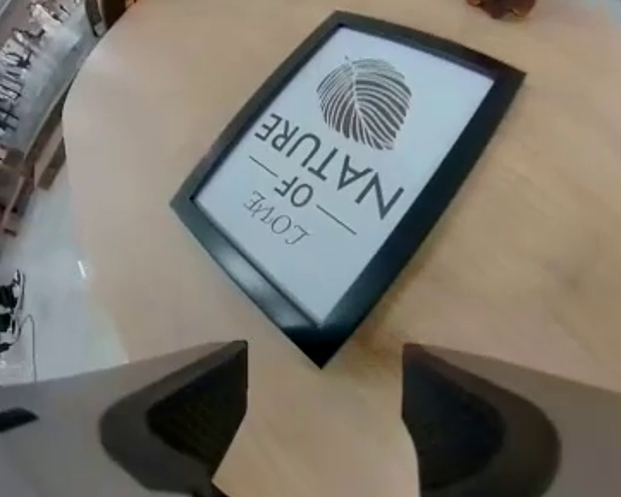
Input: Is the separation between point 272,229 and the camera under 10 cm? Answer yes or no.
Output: No.
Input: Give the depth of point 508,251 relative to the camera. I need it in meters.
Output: 0.111 m.
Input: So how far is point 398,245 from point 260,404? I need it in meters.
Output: 0.119 m.
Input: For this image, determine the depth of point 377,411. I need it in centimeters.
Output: 12.0 cm.
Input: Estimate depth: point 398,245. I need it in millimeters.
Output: 126 mm.
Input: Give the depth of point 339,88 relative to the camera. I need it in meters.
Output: 0.155 m.
